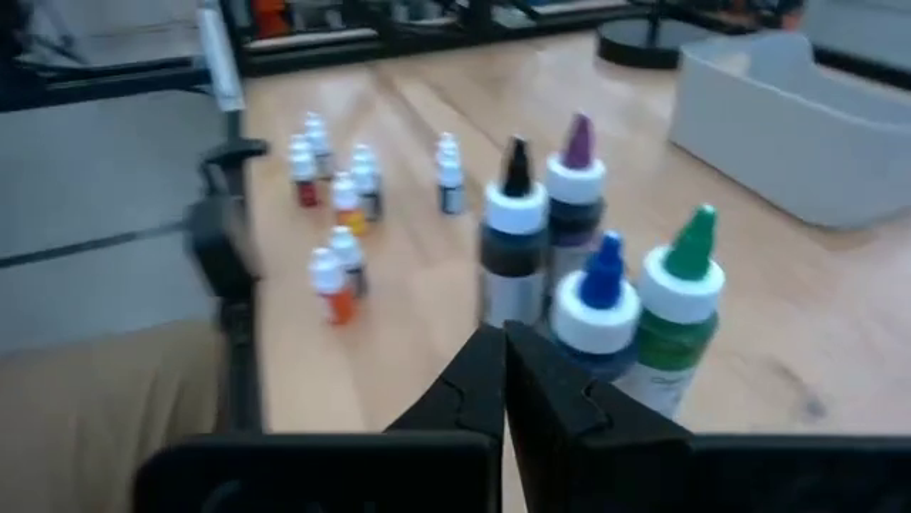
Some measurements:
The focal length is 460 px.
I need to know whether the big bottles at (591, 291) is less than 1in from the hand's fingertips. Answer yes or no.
no
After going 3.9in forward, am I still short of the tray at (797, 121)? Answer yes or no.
yes
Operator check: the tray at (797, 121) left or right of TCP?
Right, no doubt.
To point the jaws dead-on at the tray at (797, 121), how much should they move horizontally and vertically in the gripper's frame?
Move the gripper 8.9in to the right and 1.3in up.
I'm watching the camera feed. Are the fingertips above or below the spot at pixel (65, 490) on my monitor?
In the shot, the fingertips are above the spot at pixel (65, 490).
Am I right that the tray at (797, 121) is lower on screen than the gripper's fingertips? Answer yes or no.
No.
